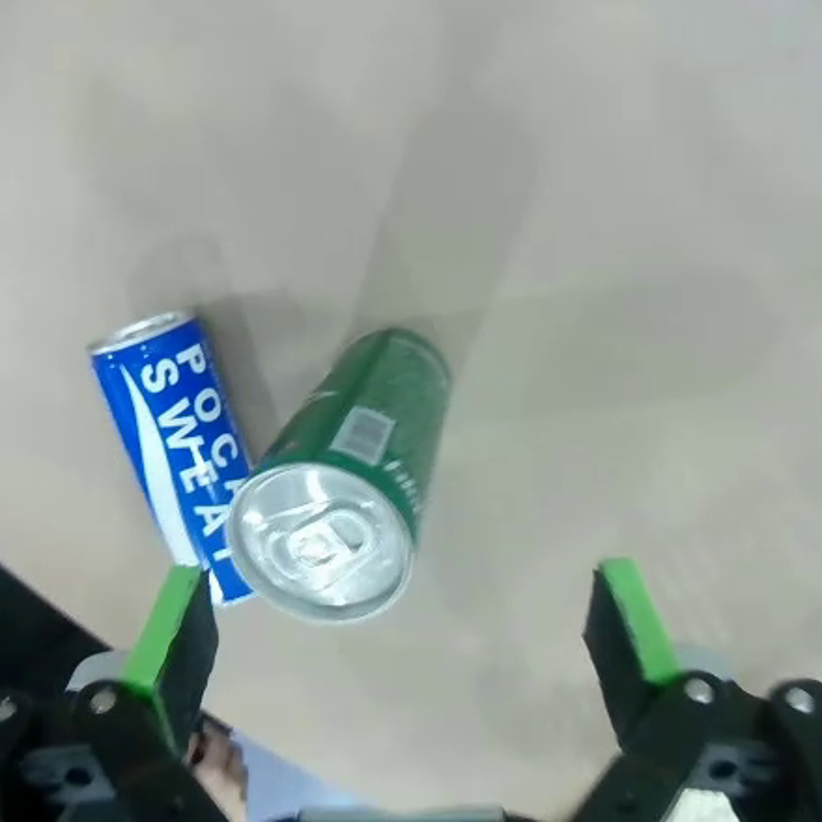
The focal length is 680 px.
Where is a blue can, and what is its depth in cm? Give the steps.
Location: (176, 447)
Endpoints: (137, 479), (243, 443)
Size in the image = sqrt((243 - 137)^2 + (479 - 443)^2) = 112 px
True size: about 5.0 cm
Depth = focal length * true size / size in the image = 680 * 5.0 / 112 = 30.4 cm
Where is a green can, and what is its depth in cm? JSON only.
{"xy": [339, 479], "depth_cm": 16.9}
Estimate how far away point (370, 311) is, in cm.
28.5
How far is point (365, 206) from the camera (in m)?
0.270
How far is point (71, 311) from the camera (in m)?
0.317
